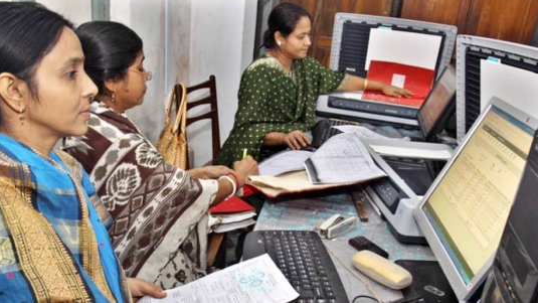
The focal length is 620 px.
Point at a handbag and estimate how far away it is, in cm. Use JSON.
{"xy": [175, 133], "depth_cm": 230.3}
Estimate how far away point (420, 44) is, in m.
2.373
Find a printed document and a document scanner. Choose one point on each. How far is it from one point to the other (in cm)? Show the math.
Printed document: pixel (342, 161), depth ≈ 172.7 cm
Document scanner: pixel (358, 60), depth ≈ 251.6 cm
Gap in the image plane ≈ 44.1 cm
Depth gap = 251.6 - 172.7 = 78.9 cm
Distance = √(gap in the image plane² + depth gap²) = √(44.1² + 78.9²) = 90.4 cm
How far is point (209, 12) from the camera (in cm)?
299.9
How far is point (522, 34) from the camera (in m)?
2.517
